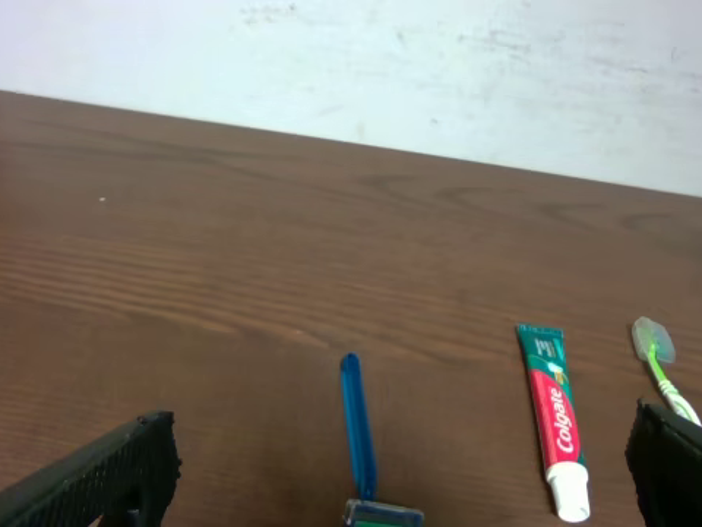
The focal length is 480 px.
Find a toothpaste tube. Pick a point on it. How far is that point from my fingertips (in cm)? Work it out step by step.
Where the fingertips would meet: at (389, 432), depth ~ 9.5 cm
Toothpaste tube: at (541, 338), depth ~ 34.0 cm
Forward = object depth - fingertip depth = 34.0 - 9.5 = 24.5 cm
Right of the fingertips ~ 10.7 cm
Down from the fingertips ~ 1.9 cm
Distance = sqrt(forward**2 + right**2 + down**2) = sqrt(24.5**2 + 10.7**2 + 1.9**2) = 26.8 cm
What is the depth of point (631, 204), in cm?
56.7
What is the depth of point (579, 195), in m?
0.565
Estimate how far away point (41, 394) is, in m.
0.263
